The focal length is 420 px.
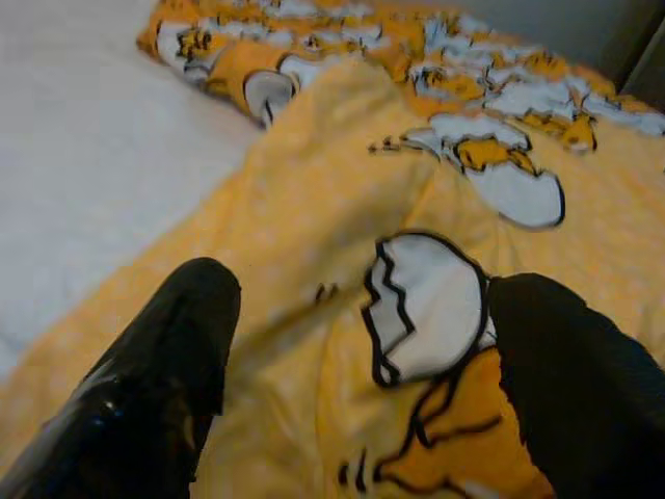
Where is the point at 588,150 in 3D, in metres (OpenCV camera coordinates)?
(0.340, -0.124, 0.545)

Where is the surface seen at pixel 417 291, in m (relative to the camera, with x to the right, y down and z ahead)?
(0.060, 0.032, 0.288)

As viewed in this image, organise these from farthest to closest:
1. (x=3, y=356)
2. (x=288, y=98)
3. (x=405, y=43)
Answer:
(x=405, y=43), (x=288, y=98), (x=3, y=356)

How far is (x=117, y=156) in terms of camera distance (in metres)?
0.436

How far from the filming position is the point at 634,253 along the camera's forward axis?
38.6cm

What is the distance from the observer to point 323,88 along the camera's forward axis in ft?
1.262

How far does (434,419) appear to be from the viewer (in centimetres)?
25.9

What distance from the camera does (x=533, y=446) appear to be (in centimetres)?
8.3

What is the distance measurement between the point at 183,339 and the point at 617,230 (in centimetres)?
46.3

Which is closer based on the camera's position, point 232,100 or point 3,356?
point 3,356

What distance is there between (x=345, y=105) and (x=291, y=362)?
9.25 inches

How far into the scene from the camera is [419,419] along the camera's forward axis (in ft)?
0.857

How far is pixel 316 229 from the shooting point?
0.879 feet

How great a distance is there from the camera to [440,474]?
10.19 inches

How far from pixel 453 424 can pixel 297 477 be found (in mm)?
101

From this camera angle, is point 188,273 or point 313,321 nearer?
point 188,273

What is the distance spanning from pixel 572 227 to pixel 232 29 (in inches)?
27.84

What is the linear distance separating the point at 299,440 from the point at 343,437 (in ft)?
0.089

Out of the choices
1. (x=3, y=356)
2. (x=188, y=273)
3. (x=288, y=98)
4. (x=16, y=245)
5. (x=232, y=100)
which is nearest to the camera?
(x=188, y=273)

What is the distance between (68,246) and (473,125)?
0.484 meters

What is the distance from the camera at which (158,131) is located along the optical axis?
19.15 inches

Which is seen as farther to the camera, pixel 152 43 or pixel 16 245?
pixel 152 43

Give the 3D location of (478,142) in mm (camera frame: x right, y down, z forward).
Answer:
(181, -125, 510)
